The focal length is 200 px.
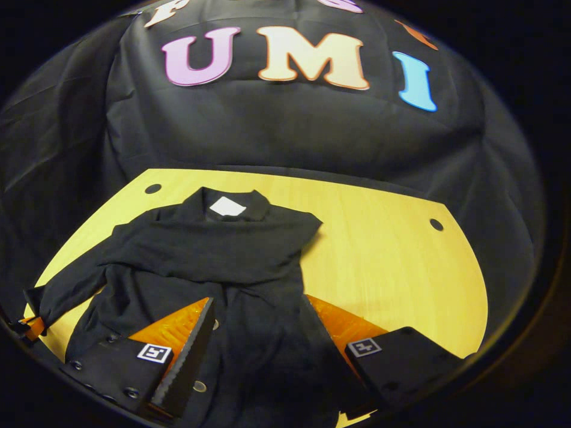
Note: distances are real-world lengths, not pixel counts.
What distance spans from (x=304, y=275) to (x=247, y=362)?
0.175 m

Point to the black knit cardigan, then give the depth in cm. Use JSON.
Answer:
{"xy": [207, 268], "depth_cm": 25.5}

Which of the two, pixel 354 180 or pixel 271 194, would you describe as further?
pixel 354 180

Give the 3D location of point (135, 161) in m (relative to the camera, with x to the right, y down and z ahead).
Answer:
(-0.655, -0.296, 0.678)

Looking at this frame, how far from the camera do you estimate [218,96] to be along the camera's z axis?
531mm

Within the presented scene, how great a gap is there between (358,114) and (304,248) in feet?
1.722

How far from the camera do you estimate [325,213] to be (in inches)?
17.37

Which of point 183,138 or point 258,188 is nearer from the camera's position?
point 258,188

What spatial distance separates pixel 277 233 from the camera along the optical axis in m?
0.329

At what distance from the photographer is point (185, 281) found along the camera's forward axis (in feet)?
0.817

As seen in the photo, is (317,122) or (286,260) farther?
(317,122)

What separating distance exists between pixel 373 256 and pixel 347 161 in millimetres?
430

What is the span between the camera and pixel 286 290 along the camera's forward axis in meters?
0.252

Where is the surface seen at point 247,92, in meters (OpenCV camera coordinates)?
(-0.099, -0.455, 0.523)

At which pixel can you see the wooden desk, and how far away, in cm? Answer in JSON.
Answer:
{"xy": [388, 251], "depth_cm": 35.9}

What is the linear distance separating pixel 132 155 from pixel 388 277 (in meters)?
1.022

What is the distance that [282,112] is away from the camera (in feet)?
1.855

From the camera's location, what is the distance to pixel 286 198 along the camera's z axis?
47.6 centimetres

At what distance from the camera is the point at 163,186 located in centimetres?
47.6
